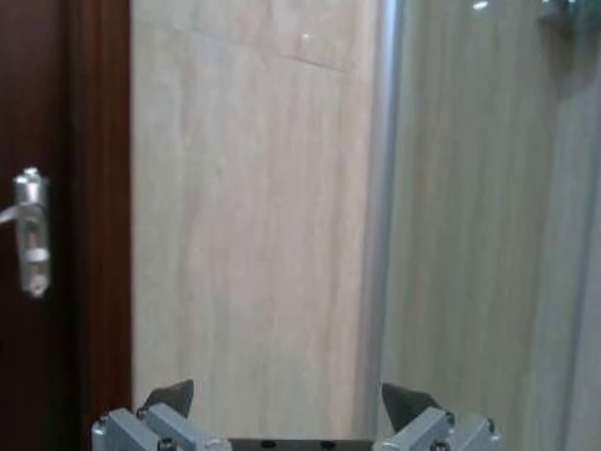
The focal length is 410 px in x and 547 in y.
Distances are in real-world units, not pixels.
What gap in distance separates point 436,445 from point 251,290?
1.900 feet

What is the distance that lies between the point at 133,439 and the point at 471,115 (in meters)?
0.84

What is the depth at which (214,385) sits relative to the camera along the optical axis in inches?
26.22

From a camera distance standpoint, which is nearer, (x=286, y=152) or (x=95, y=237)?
(x=95, y=237)

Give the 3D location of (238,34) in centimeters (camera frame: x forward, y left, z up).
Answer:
(66.1, 10.3, 22.9)

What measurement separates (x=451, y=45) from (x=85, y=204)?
709 mm

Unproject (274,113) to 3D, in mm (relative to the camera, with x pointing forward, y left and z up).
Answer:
(707, 48, 143)

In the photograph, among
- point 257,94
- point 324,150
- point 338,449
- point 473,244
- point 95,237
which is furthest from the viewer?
point 473,244

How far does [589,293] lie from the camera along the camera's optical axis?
574 mm

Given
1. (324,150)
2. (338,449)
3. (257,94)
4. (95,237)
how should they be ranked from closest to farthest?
(338,449) < (95,237) < (257,94) < (324,150)

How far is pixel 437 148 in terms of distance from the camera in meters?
0.86

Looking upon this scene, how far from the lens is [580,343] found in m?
0.58

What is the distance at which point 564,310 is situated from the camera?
1.963ft

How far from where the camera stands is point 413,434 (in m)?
0.14

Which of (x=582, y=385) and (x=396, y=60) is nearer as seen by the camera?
(x=582, y=385)

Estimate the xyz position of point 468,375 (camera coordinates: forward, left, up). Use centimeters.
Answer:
(86.8, -34.7, -23.5)

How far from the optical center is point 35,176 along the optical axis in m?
0.57

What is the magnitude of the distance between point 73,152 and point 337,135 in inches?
17.89

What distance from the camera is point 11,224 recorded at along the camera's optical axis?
0.56 meters

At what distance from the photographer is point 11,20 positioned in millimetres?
554

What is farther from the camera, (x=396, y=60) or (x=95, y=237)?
(x=396, y=60)

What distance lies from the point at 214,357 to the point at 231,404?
0.07 meters

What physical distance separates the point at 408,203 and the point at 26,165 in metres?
0.66
